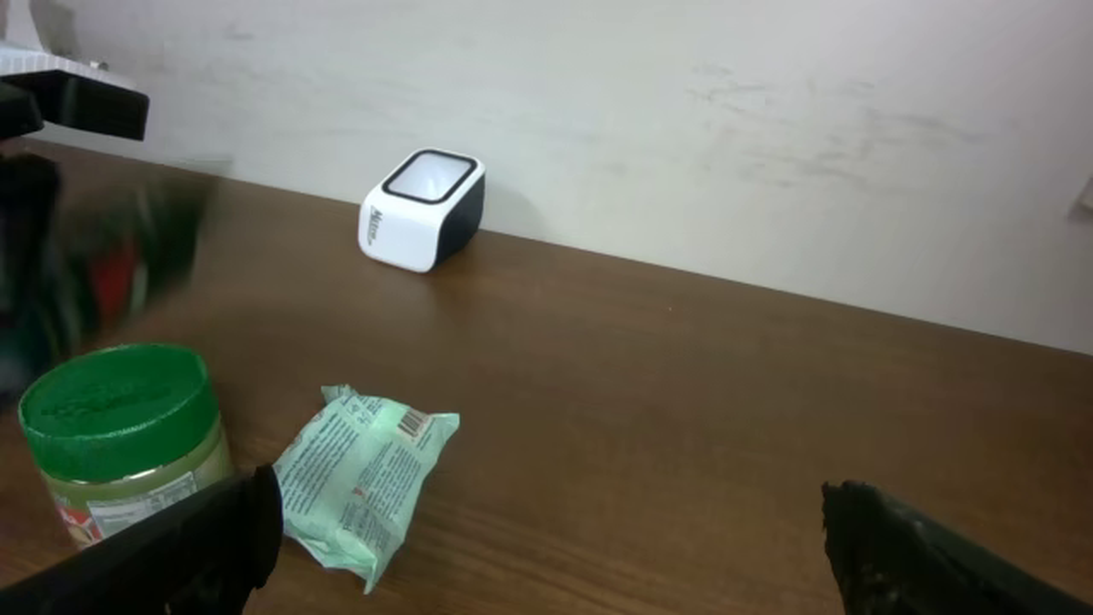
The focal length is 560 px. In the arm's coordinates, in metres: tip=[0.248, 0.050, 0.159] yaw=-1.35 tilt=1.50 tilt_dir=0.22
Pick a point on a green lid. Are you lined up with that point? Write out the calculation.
Green lid: at (120, 412)
Where the gripper would land if it went straight down: below the picture
Offset right in the picture: about -0.154 m
Offset up in the picture: about 0.094 m
Picture right, in the arm's axes = (cos(yaw), sin(yaw)) = (cos(-1.35), sin(-1.35)) = (0.219, -0.976)
Picture up, in the arm's axes = (-sin(yaw), cos(yaw)) = (0.976, 0.219)
Move = offset right * picture right + offset up * picture up = -0.154 * (0.219, -0.976) + 0.094 * (0.976, 0.219) = (0.058, 0.171) m
Goal = tip + move = (0.248, 0.050) + (0.058, 0.171) = (0.306, 0.221) m
Length of the move = sqrt(0.058^2 + 0.171^2) = 0.181 m
Lined up (within 0.02 m)? 0.181 >= 0.02, so no
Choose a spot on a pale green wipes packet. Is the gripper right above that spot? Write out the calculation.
Pale green wipes packet: at (354, 467)
Where the gripper would land if it went straight down: below the picture
Offset right in the picture: about -0.081 m
Offset up in the picture: about 0.132 m
Picture right, in the arm's axes = (cos(yaw), sin(yaw)) = (cos(-1.35), sin(-1.35)) = (0.219, -0.976)
Picture up, in the arm's axes = (-sin(yaw), cos(yaw)) = (0.976, 0.219)
Move = offset right * picture right + offset up * picture up = -0.081 * (0.219, -0.976) + 0.132 * (0.976, 0.219) = (0.111, 0.108) m
Goal = tip + move = (0.248, 0.050) + (0.111, 0.108) = (0.359, 0.158) m
Length of the move = sqrt(0.111^2 + 0.108^2) = 0.155 m
Lined up (within 0.02 m)? 0.155 >= 0.02, so no
